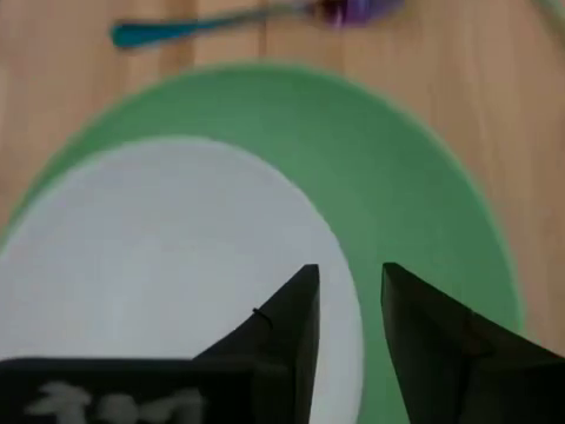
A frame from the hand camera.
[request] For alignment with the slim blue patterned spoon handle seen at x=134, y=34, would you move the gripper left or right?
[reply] Left
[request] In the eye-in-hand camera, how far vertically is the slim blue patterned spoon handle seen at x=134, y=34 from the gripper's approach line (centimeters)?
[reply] Up 7.9 cm
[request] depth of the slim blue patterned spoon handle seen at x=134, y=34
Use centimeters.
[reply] 24.8 cm
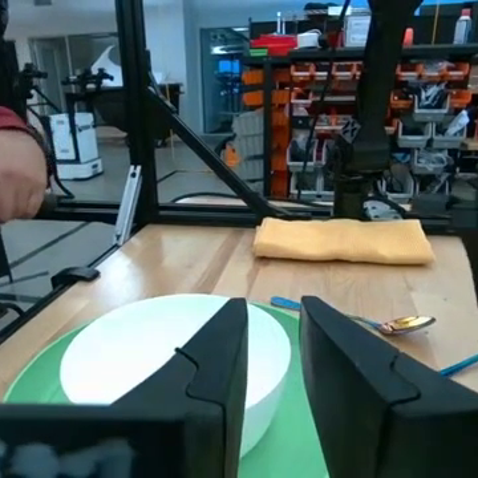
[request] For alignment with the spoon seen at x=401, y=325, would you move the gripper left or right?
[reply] Right
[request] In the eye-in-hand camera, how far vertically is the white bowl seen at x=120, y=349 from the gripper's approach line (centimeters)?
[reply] Down 12.3 cm
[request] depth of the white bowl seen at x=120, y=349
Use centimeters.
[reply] 30.4 cm
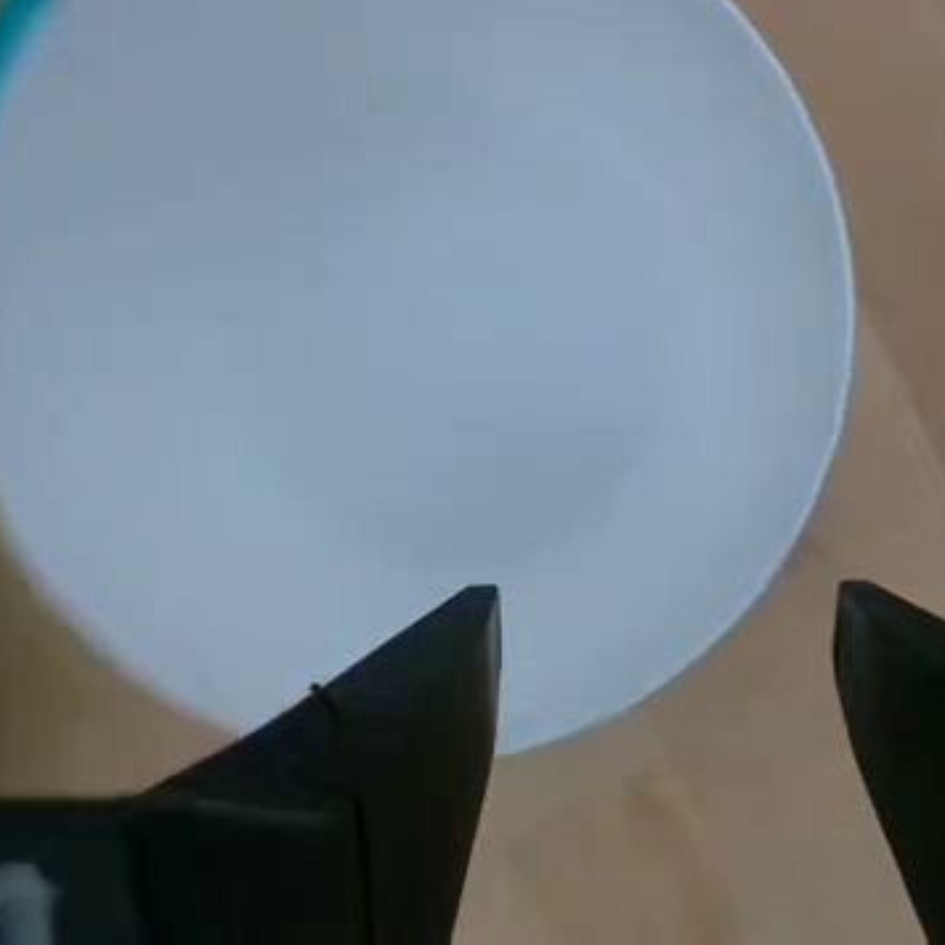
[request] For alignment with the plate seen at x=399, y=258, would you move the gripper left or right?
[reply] Left
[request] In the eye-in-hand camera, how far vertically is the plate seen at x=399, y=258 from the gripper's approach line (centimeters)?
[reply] Up 3.2 cm
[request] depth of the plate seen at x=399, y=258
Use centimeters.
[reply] 19.7 cm
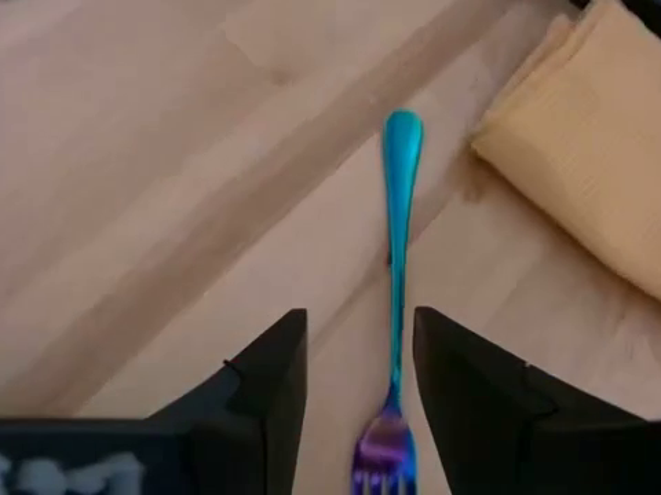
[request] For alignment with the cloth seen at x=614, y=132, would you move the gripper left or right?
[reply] Right
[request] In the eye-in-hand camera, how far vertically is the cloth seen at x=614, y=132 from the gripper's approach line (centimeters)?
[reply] Up 3.5 cm
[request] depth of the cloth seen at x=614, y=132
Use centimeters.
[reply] 20.6 cm
